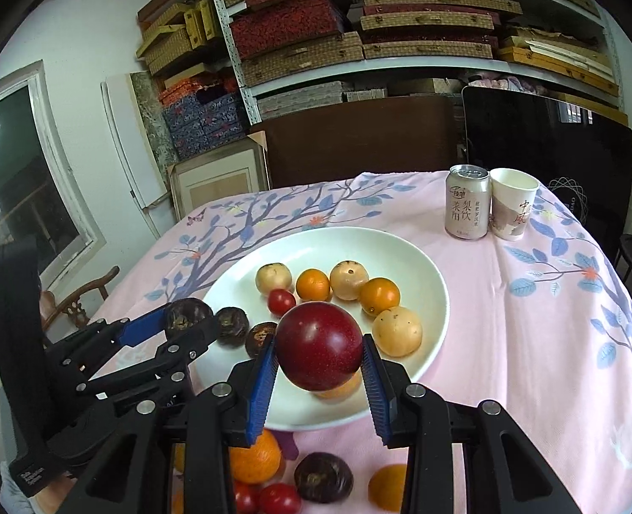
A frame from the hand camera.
### Taking the spot at (471,463) as the closer one, how much farther is the spot at (154,95), in inches? No need to be exact.
42 inches more distance.

### Does the spot at (312,255) lie farther from the camera than the spot at (447,299)? True or false?
true

### The spot at (340,134) is further than the spot at (438,328) by how much, in inches? No need to be exact.
Estimated 32 inches.

### Please tell me the depth of the spot at (453,399) as seen from the camera. [inches] No need to be exact.
6 inches, roughly.

### How far does the spot at (312,255) sit from the spot at (471,463), in inches? No need to be exact.
That's roughly 12 inches.

